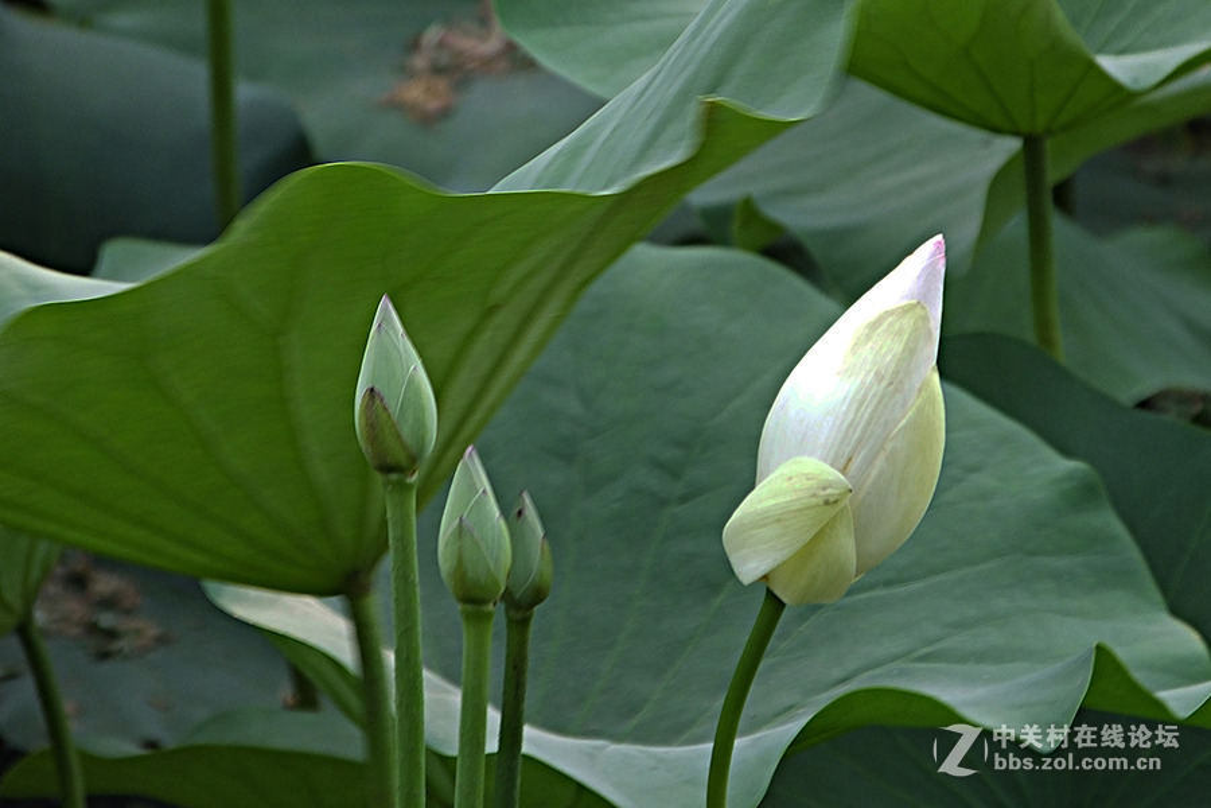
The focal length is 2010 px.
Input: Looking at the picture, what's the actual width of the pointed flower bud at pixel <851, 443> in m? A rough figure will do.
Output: approximately 0.06 meters
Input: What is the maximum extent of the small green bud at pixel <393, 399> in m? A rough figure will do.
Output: approximately 0.05 meters
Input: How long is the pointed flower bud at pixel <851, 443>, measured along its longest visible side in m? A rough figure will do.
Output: approximately 0.12 meters
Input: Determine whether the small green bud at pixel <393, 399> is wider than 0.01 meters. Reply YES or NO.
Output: YES
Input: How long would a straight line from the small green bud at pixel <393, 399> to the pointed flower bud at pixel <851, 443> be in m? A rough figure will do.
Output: approximately 0.14 meters
